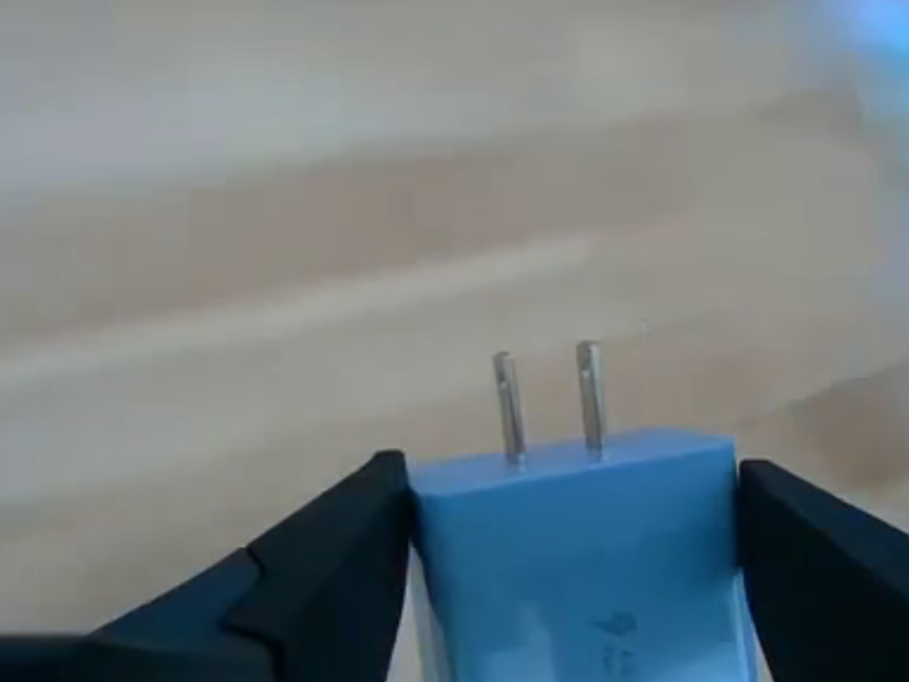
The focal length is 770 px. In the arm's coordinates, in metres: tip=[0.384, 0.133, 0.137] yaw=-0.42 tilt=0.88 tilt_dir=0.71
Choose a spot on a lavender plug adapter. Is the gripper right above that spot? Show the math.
Lavender plug adapter: at (577, 574)
Going straight down, the gripper lands at: (568, 490)
Gap right in the picture ~ -0.004 m
Gap up in the picture ~ -0.013 m
Picture right, in the arm's axes = (cos(yaw), sin(yaw)) = (cos(-0.42), sin(-0.42)) = (0.913, -0.408)
Picture up, in the arm's axes = (-sin(yaw), cos(yaw)) = (0.408, 0.913)
Move = gap right * picture right + gap up * picture up = -0.004 * (0.913, -0.408) + (-0.013) * (0.408, 0.913) = (-0.009, -0.010) m
New position = tip + move = (0.384, 0.133) + (-0.009, -0.010) = (0.375, 0.123) m
Distance to move = sqrt((-0.009)**2 + (-0.010)**2) = 0.013 m
Lined up (within 0.02 m)? 0.013 < 0.02, so yes
